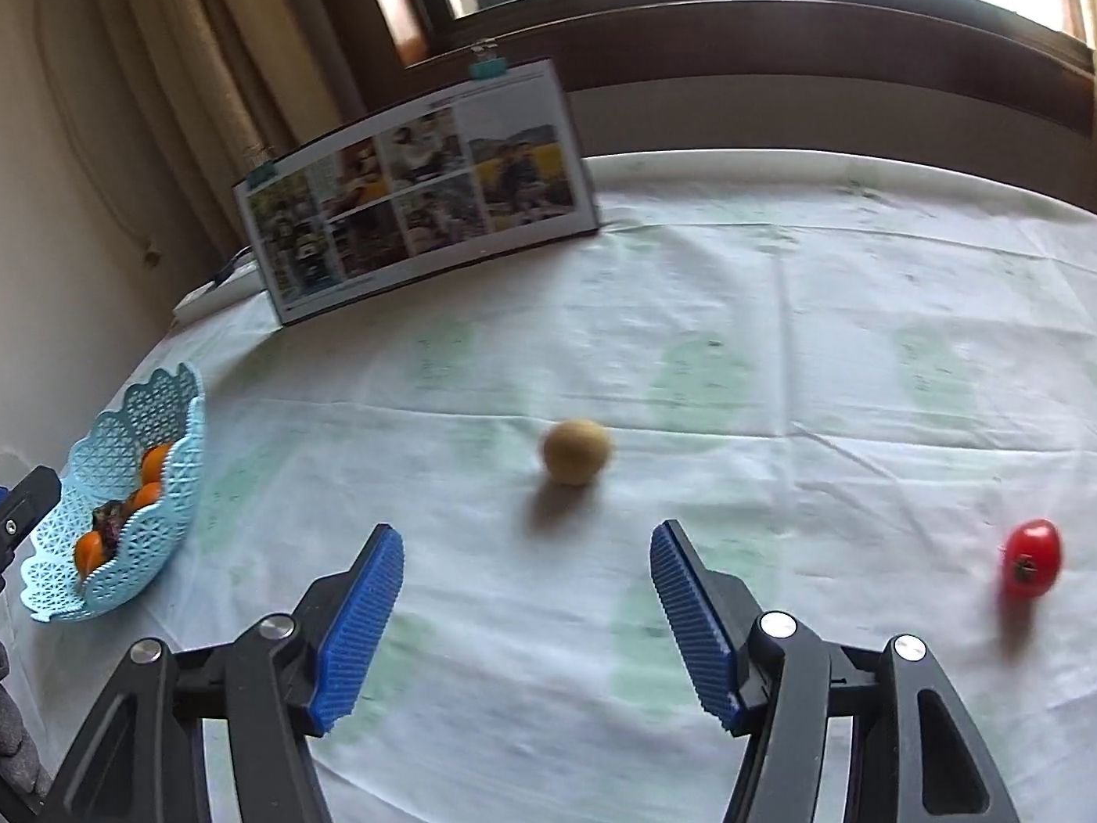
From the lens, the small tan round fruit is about 18.1 cm away.
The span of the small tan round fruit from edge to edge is 2.8 cm.
